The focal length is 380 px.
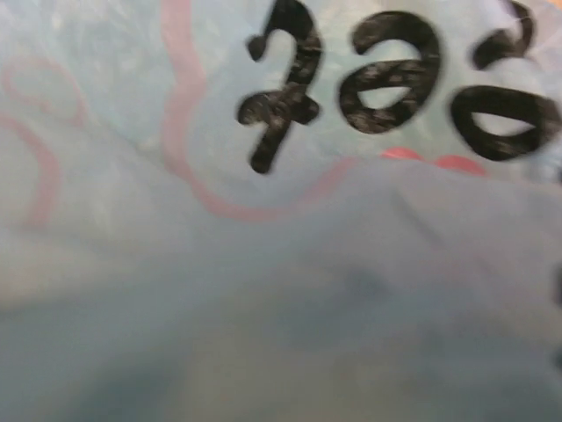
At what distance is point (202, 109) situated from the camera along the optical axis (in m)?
0.187

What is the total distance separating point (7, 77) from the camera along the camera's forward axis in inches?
7.02

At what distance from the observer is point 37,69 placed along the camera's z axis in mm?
180

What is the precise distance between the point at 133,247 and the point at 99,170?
39 mm

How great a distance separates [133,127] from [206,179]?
43mm

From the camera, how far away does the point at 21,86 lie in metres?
0.180

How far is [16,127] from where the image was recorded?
180 millimetres

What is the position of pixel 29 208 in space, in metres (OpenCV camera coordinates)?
(-0.111, -0.001, 0.178)

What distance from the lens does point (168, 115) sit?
18.7 cm

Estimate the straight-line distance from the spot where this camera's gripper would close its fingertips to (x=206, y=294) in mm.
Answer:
41

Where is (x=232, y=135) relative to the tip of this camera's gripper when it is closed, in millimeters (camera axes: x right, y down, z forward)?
(-30, -62, 37)

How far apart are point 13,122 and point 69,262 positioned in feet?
0.222

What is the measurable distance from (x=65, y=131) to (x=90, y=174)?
0.023 m

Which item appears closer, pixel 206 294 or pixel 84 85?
pixel 206 294

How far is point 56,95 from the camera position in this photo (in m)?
0.183

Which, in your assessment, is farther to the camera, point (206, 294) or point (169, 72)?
point (169, 72)

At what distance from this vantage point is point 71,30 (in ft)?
0.592

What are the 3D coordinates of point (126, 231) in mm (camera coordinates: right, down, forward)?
(-69, 9, 177)

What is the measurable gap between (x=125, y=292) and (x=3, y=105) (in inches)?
3.90

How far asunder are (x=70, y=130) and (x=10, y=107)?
2.5 cm

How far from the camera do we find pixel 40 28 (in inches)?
7.01

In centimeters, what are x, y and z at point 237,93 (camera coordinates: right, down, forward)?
(-2.0, -5.7, 18.6)
